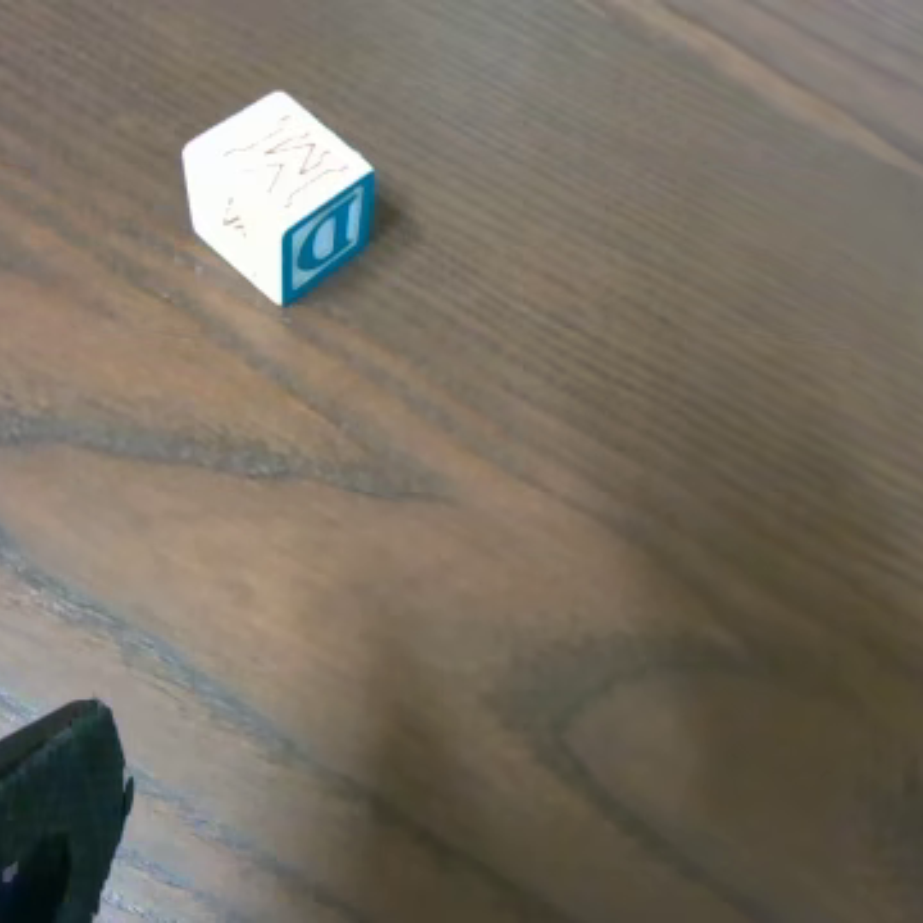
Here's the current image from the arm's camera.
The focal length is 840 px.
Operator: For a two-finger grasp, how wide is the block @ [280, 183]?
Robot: Approx. 4.1 cm
